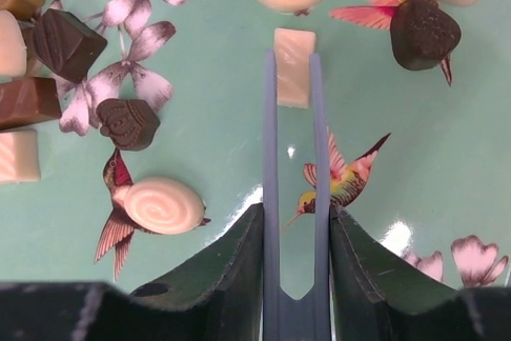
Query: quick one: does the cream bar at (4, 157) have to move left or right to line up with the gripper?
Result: right
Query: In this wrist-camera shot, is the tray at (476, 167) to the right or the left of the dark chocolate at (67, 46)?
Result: right
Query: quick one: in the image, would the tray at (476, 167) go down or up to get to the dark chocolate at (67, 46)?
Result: up
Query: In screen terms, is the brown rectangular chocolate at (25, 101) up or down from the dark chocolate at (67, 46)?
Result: down
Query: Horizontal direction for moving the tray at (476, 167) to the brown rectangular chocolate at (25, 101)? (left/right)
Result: left
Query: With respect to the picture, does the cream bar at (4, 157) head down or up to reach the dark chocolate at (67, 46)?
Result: up
